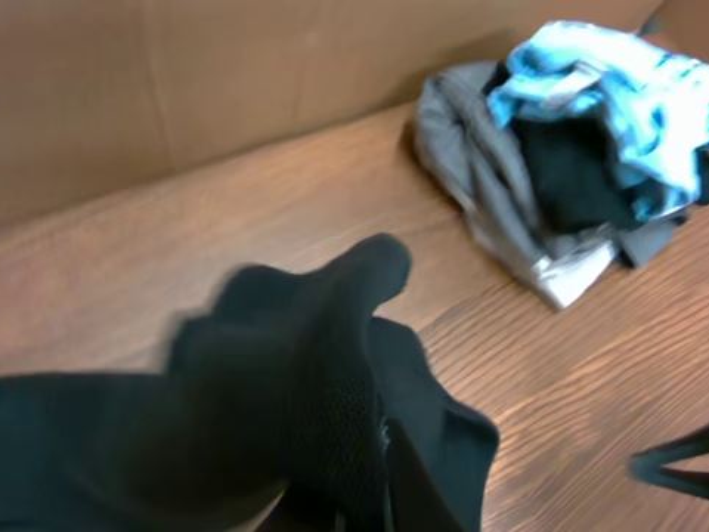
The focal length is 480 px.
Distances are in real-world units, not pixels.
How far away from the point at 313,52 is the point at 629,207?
34.3 cm

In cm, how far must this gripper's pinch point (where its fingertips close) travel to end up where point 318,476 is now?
2.9

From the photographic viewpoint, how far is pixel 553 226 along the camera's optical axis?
1.513ft

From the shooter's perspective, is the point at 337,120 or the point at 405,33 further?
the point at 337,120

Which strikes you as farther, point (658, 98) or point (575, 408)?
point (575, 408)

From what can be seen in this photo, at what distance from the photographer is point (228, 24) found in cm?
37.8

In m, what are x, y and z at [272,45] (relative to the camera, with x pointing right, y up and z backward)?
(-0.072, 0.194, -0.421)

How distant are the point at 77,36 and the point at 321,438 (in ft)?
1.161

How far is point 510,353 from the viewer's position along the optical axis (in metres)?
0.510

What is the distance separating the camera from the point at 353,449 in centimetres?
7.7

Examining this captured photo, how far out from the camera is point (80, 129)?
39.9 cm

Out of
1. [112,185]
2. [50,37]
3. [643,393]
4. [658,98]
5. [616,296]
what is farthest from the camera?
[616,296]

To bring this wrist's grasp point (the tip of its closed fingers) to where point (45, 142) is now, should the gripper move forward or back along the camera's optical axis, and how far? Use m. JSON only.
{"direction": "forward", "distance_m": 0.298}

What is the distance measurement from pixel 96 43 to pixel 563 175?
0.402 metres

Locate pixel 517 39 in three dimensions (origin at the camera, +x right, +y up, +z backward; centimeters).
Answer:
(21.9, 30.4, -63.5)

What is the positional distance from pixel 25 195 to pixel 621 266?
648 millimetres

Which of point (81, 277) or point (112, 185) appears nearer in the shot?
point (81, 277)

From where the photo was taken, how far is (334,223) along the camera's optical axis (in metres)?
0.529

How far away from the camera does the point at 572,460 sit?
1.567 feet

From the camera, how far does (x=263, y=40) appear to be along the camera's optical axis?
413mm

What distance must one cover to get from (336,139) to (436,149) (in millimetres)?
126

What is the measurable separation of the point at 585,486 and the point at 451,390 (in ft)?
0.539

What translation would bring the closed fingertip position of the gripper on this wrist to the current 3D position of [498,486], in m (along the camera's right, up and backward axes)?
(0.137, -0.178, -0.358)

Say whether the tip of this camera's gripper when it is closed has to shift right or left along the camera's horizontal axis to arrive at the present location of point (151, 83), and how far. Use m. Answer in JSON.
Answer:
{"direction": "left", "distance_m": 0.167}

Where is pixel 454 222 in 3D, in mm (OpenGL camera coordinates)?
(117, 51, -561)

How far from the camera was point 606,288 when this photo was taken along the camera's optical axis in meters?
0.567

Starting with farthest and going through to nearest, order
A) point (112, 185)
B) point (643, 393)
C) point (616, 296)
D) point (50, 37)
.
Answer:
point (616, 296), point (643, 393), point (112, 185), point (50, 37)
